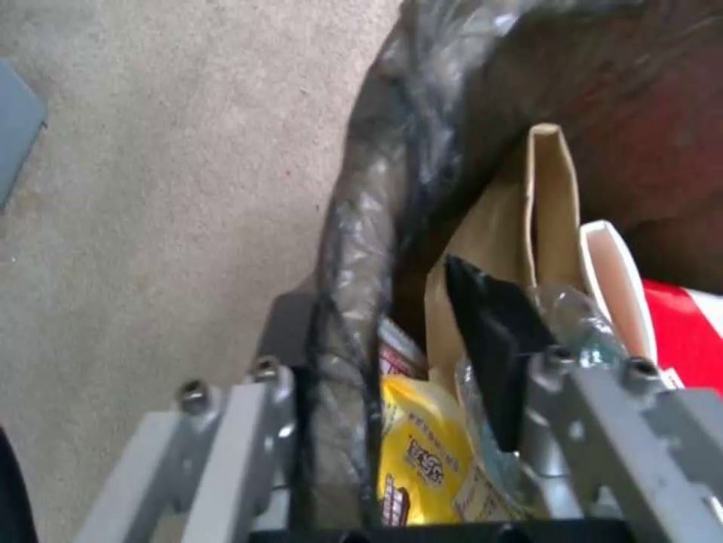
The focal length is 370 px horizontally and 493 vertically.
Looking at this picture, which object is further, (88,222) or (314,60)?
(314,60)

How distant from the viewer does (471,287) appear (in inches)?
4.47

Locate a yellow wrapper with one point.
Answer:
[417, 452]

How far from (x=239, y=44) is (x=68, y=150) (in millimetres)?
170

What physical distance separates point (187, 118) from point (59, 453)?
0.26 metres

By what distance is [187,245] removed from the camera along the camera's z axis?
1.107ft

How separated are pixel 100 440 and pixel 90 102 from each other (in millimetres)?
231

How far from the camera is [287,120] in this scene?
1.178 feet

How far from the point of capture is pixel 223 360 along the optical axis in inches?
13.61

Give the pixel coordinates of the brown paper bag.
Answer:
[520, 242]

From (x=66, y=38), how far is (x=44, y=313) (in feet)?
0.63

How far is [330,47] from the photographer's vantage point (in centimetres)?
37.9

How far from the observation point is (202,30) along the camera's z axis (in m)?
0.36

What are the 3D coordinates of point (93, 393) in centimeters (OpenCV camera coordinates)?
(-24.3, 8.2, 33.0)

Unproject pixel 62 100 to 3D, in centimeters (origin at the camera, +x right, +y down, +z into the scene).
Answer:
(-26.9, -11.7, 32.8)

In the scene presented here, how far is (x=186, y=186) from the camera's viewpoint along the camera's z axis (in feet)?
1.11

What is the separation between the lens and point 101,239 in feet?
1.06
